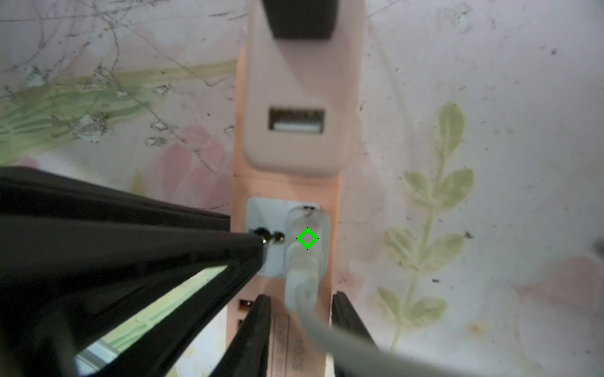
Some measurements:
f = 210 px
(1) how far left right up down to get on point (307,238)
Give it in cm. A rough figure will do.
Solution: right by 0, up by 3
